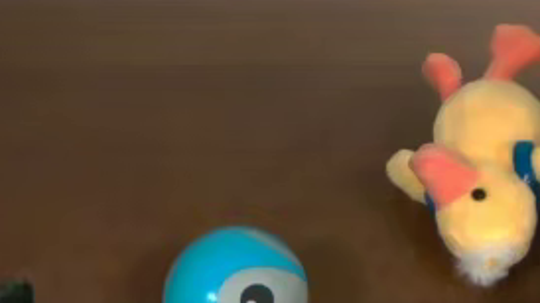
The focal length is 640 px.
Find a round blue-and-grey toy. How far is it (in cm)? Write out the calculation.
Location: (235, 292)
Edge pixels: (164, 300), (306, 300)
Apparent size = 306 - 164 = 142 px
Physical size ~ 5.6 cm
Depth = focal length * physical size / apparent size = 640 * 5.6 / 142 = 25.2 cm
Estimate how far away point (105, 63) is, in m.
0.494
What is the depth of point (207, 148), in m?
0.406
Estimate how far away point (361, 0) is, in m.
0.599
